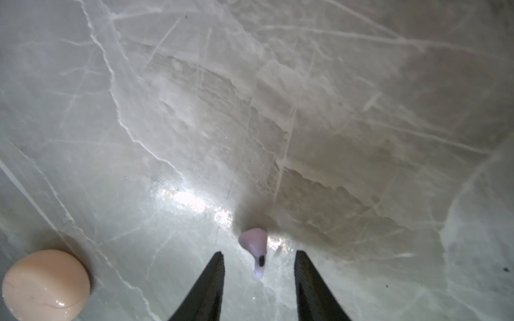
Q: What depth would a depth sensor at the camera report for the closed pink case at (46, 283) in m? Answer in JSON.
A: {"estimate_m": 0.11}
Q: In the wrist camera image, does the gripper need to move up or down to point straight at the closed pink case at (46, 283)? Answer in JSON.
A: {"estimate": "down"}
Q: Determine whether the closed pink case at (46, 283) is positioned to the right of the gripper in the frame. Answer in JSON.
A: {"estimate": false}
